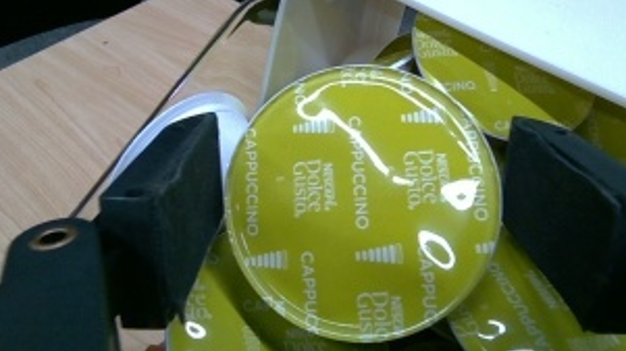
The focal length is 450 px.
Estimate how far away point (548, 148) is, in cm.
7.9
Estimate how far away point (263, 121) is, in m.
0.082
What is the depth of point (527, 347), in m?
0.078
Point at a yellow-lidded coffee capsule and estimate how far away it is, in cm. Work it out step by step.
Pixel: (364, 200)
Edges: (320, 74), (406, 334)
Size in the image = √((406 − 320)² + (334 − 74)²) = 274 px
Physical size ≈ 4.9 cm
Distance = focal length × physical size / size in the image = 450 × 4.9 / 274 = 8.0 cm
